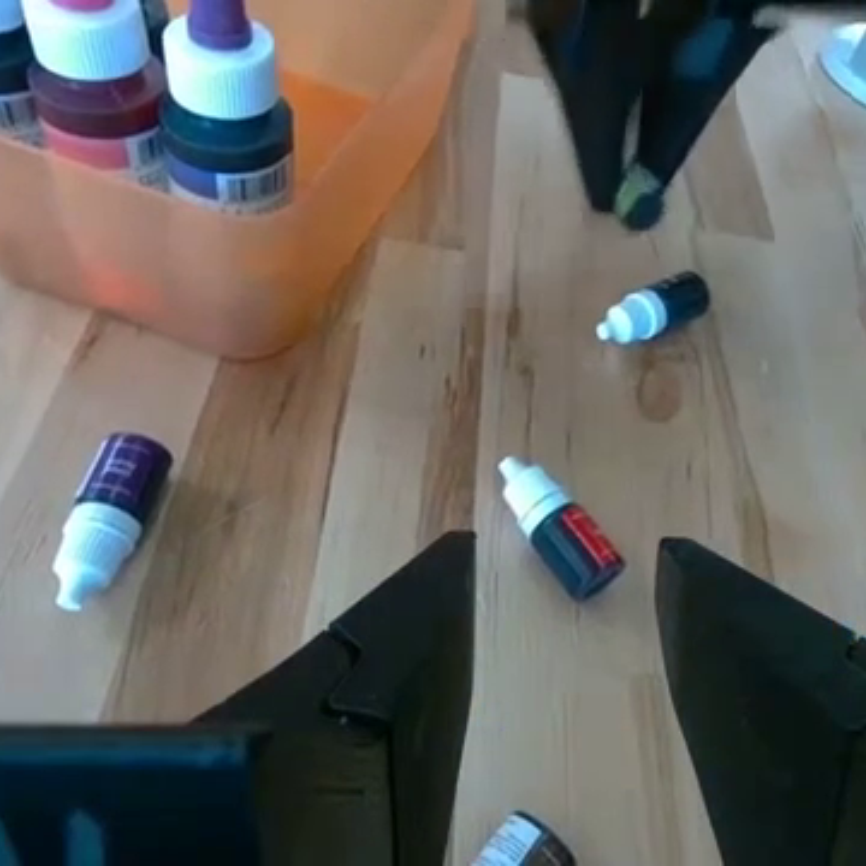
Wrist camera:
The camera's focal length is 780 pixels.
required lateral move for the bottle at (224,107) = left
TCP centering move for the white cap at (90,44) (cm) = 12 left, 8 up
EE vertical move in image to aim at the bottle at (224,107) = up
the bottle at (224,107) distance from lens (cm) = 20
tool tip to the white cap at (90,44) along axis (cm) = 12
